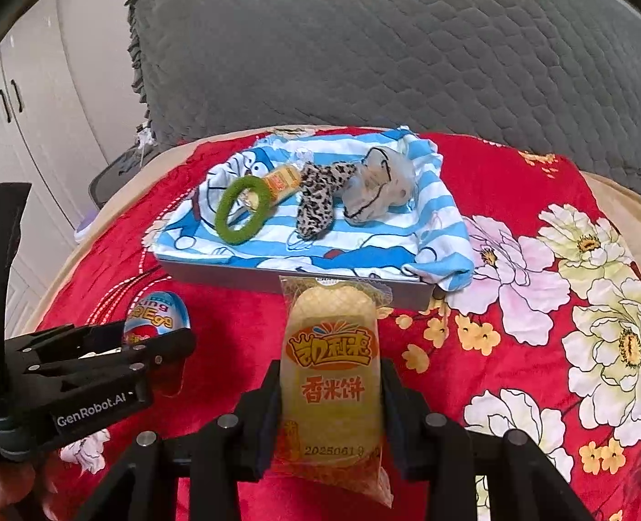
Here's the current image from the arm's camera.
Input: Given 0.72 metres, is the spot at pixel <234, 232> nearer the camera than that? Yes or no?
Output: yes
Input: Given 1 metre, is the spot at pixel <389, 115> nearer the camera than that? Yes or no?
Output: yes
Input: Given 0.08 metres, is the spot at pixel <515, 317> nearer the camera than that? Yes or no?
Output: no
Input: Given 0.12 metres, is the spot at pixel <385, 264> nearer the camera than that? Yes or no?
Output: no
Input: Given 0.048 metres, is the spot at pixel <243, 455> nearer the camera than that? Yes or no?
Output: no
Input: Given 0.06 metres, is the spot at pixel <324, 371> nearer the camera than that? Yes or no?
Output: no
